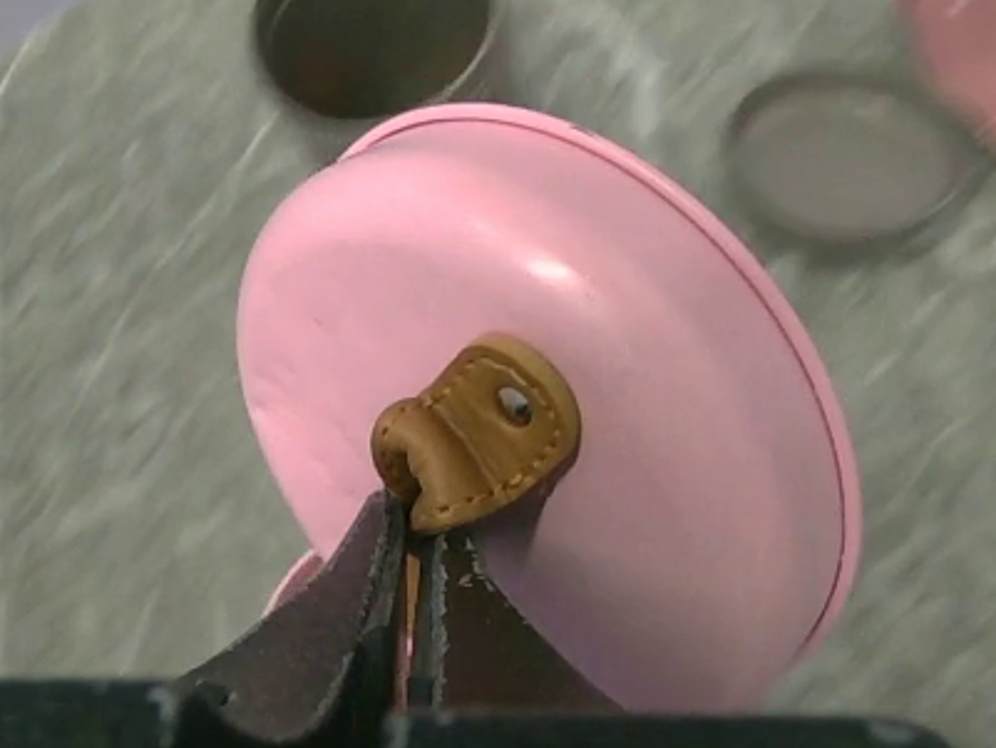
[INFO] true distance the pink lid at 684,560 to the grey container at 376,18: 0.379 metres
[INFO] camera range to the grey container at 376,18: 0.445 metres
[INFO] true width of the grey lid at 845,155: 0.120 metres
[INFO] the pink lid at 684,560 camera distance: 0.129 metres
